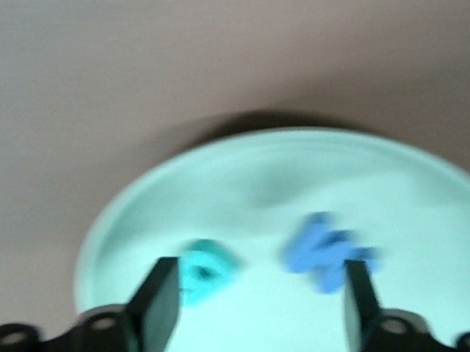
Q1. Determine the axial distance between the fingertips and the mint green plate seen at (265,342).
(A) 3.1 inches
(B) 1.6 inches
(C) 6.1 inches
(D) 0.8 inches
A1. (A) 3.1 inches

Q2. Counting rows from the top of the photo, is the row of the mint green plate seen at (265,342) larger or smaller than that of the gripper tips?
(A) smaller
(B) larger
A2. (B) larger

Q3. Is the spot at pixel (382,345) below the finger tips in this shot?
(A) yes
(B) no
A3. (A) yes

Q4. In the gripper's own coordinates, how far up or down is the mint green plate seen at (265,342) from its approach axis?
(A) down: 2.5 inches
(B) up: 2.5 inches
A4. (A) down: 2.5 inches

